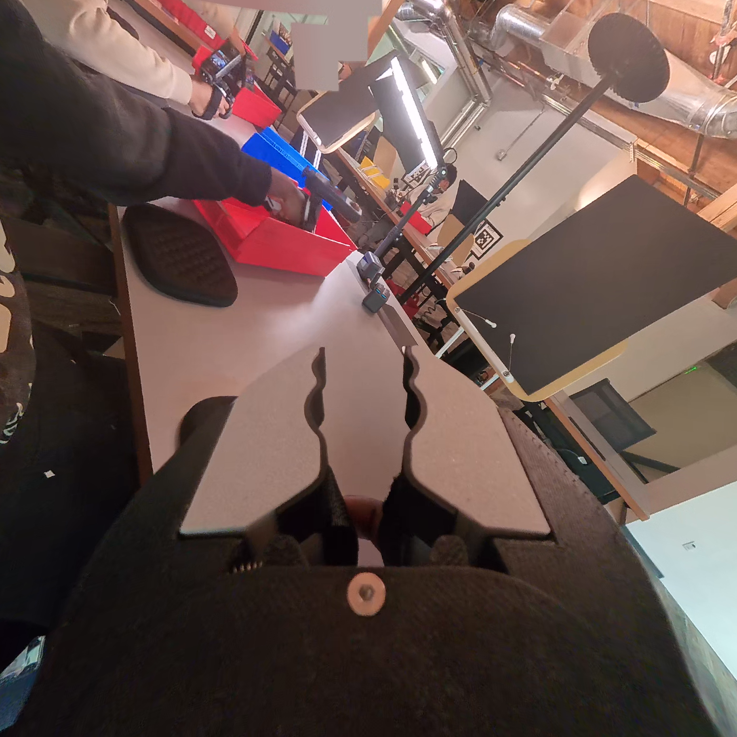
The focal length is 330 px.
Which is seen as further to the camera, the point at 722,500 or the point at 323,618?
the point at 722,500

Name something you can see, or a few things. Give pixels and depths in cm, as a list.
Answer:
- blue bin (272, 150): 91.9 cm
- grey table (251, 339): 46.0 cm
- red bin (289, 244): 57.8 cm

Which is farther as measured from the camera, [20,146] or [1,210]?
[1,210]

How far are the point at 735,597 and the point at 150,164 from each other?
17.805 ft

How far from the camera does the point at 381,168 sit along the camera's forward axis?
297.2 centimetres

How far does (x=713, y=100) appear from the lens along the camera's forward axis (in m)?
2.446

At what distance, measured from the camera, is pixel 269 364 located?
451 mm

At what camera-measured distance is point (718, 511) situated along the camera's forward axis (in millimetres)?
3378

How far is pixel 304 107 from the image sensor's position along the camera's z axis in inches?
51.87

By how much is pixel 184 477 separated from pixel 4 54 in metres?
0.431

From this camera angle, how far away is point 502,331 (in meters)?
0.715

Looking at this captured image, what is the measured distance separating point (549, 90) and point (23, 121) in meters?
5.382

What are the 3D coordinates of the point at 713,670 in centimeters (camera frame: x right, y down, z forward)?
(308.3, 270.0, 292.0)

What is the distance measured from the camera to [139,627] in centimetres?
4.9

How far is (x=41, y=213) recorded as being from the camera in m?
1.075

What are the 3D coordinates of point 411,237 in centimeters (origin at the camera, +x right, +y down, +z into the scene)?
(31.4, -94.9, 236.7)

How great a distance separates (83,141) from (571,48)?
443.8cm

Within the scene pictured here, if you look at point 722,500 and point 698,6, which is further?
point 722,500
